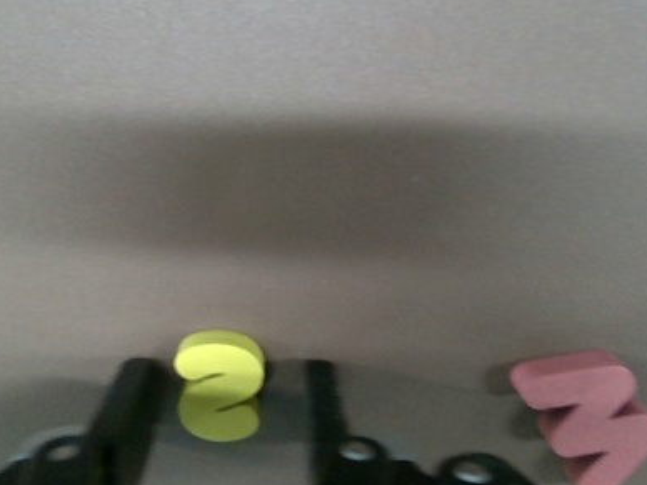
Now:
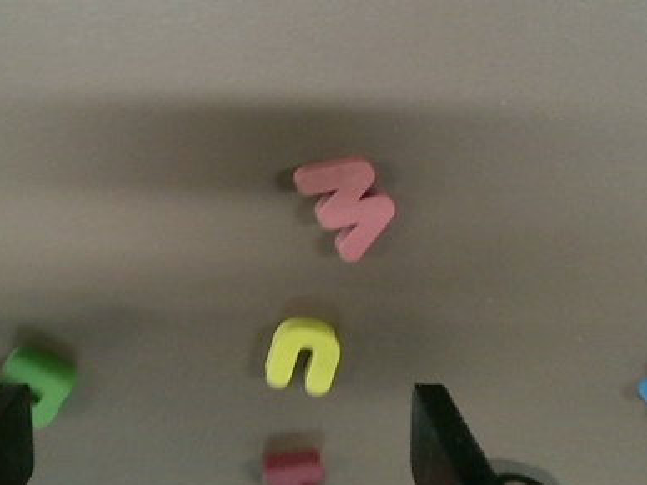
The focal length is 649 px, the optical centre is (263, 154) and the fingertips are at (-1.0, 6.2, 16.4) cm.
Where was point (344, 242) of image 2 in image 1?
[590, 480]
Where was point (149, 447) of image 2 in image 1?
out of view
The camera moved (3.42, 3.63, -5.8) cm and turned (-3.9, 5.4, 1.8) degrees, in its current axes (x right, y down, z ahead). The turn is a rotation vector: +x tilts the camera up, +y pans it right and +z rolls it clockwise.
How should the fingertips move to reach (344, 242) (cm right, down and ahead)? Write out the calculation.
In image 1: (590, 480)
Lens distortion: small
Without the rotation = (590, 480) rotated by (3.9, -5.4, -1.8) degrees = (517, 406)
Shift in x = 517 - 344 = 173 px
Pixels from centre = 517 - 263 = 254 px
Depth = (focal length × move right - pixels from centre × move ahead) / shift = (649 × 3.42 - 254 × (-5.8)) / 173 = (2219.58 - (-1473.2)) / 173 = 3692.78 / 173 = 21.3 cm
Right of the camera = (x - centre x) × depth / focal length = (344 - 263) × 21.3 / 649 = 2.7 cm
Down from the camera = (y - centre y) × depth / focal length = (242 - 154) × 21.3 / 649 = 2.9 cm
From the fingertips = (right, down, depth) - fingertips = (2.7, 2.9, 21.3) - (-1.0, 6.2, 16.4) = (3.7, -3.3, 4.9) cm
Between the fingers? no
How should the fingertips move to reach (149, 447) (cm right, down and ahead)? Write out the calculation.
In image 1: out of view, so can't triangulate
Depth ≈ 23.6 cm
Right of the camera ≈ -4.2 cm
Down from the camera ≈ 10.8 cm
From the fingertips = (right, down, depth) - fingertips = (-4.2, 10.8, 23.6) - (-1.0, 6.2, 16.4) = (-3.2, 4.6, 7.2) cm
Between the fingers? no
